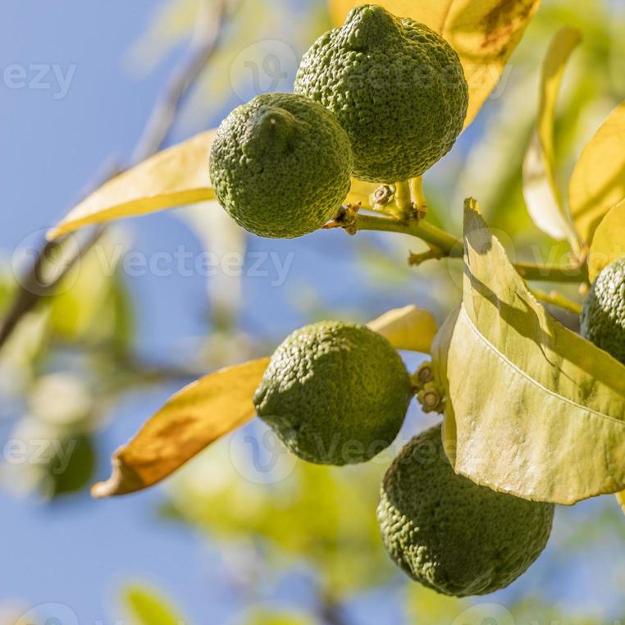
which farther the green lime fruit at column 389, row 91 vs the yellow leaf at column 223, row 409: The yellow leaf
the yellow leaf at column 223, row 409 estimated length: 4 inches
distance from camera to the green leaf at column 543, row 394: 15 inches
